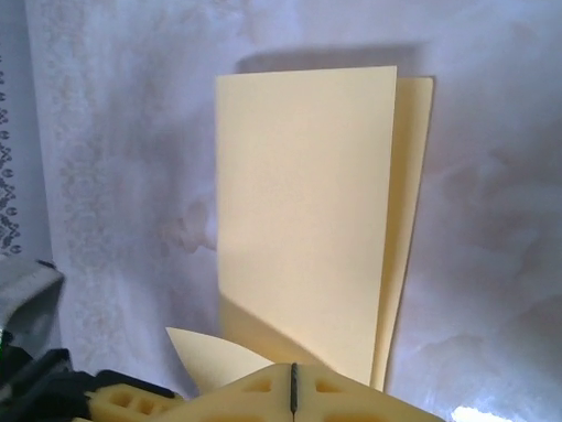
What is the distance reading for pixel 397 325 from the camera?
121 mm

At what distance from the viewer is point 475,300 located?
0.331ft

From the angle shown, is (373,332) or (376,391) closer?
(376,391)

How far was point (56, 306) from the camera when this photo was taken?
0.193 metres

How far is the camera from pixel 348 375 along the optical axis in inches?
5.25

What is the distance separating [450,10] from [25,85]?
0.757 meters

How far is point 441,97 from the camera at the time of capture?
10.5 centimetres

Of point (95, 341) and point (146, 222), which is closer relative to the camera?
point (146, 222)

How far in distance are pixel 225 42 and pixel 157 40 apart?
3.19 inches

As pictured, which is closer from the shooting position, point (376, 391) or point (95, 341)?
point (376, 391)

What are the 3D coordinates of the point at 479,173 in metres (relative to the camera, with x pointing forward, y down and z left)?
(0.098, -0.009, -0.046)

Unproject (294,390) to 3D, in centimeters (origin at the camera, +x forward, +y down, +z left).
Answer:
(7.6, 3.2, -0.2)

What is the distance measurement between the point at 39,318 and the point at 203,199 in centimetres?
8.8

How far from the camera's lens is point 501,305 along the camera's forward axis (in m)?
0.096

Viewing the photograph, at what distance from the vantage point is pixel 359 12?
0.124 metres

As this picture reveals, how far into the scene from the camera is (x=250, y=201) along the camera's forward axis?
0.569ft

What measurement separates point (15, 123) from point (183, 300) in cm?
59.3

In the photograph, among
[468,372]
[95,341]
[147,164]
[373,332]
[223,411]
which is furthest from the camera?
[95,341]

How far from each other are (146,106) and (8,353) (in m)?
0.161

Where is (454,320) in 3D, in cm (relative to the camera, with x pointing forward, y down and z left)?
(10.6, 2.7, -4.3)

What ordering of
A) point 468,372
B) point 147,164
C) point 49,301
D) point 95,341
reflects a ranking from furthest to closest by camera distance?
1. point 95,341
2. point 147,164
3. point 49,301
4. point 468,372

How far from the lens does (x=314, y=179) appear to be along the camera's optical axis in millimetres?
140

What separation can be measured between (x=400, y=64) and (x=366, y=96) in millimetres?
13
